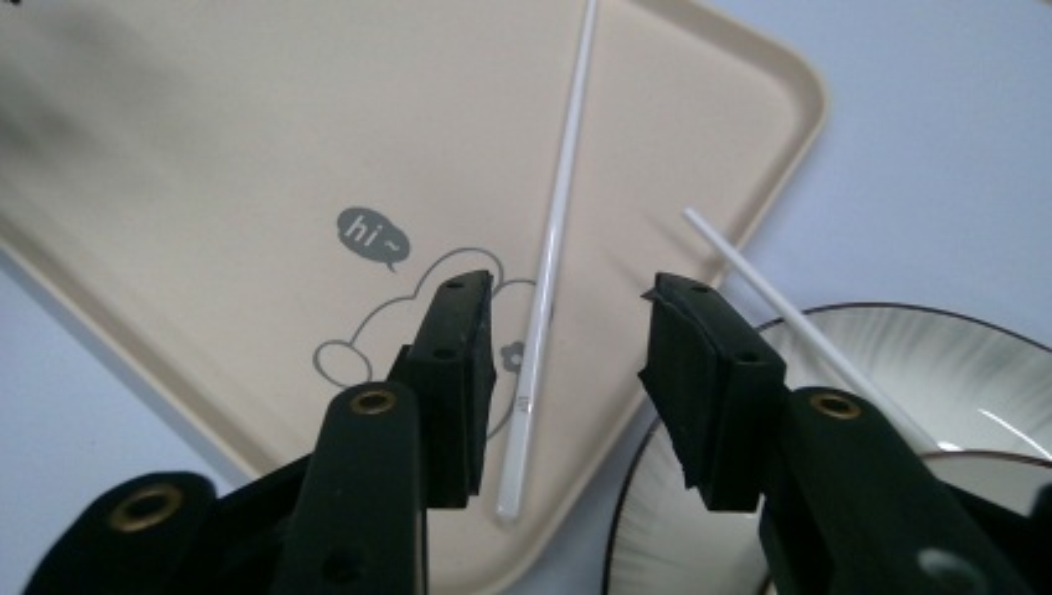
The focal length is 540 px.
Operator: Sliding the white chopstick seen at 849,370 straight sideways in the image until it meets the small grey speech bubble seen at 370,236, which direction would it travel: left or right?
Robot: Left.
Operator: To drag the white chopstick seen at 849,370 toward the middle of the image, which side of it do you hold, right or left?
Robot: Left.
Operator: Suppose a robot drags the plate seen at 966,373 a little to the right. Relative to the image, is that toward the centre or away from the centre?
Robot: Away from the centre.
